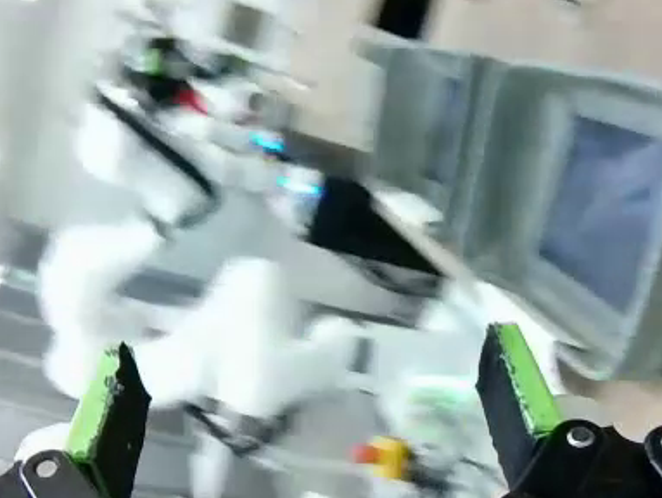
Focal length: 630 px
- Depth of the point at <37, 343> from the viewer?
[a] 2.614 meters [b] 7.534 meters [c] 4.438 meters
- c
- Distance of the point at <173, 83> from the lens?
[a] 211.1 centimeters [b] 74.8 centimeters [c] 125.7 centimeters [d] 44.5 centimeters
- b
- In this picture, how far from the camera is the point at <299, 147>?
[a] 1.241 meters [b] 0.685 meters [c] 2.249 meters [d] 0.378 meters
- c
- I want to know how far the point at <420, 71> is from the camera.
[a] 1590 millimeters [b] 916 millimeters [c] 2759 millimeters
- b
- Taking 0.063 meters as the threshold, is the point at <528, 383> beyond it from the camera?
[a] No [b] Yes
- b
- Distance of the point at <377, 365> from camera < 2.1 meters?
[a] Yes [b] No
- a
